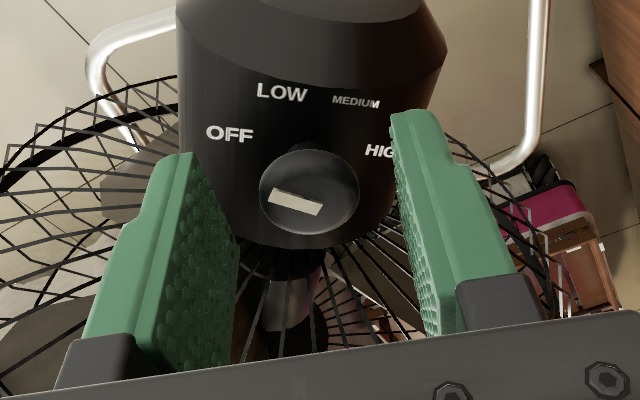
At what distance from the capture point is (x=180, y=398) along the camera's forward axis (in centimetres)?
6.6

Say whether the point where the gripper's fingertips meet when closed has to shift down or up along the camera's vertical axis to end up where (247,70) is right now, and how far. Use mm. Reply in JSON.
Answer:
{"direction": "up", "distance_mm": 30}

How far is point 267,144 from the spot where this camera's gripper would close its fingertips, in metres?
0.02

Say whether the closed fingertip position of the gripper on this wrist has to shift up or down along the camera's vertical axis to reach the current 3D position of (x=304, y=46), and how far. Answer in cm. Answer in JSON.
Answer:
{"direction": "up", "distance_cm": 3.5}

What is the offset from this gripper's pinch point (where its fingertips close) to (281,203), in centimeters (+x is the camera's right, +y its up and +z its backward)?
(-0.6, -0.4, 0.8)

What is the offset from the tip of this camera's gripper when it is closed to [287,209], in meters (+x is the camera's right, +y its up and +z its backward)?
(-0.005, -0.005, 0.005)

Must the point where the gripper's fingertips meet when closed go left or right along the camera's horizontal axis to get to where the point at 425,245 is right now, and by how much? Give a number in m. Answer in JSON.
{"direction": "right", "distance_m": 0.022}

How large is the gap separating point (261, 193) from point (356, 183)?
0.02 meters

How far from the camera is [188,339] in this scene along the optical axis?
0.317 ft

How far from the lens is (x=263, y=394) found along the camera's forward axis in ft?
0.21

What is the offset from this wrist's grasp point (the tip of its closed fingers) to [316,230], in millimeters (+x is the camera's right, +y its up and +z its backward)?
(3, -11, -1)

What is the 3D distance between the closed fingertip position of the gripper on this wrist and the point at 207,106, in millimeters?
37

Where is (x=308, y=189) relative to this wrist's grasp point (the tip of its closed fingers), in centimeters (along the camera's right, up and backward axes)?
(0.1, 0.0, 0.9)

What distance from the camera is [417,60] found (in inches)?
5.34

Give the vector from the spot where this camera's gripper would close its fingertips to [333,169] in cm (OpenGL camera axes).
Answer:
(0.7, 0.4, 1.2)

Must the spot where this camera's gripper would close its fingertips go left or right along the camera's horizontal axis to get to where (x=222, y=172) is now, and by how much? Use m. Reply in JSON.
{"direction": "left", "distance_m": 0.026}

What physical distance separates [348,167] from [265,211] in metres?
0.02

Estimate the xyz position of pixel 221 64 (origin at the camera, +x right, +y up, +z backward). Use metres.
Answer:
(-0.025, 0.035, -0.128)

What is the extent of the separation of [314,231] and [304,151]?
0.02 metres

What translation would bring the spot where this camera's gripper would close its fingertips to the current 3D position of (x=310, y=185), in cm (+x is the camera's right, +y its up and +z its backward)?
(0.1, 0.1, 1.0)
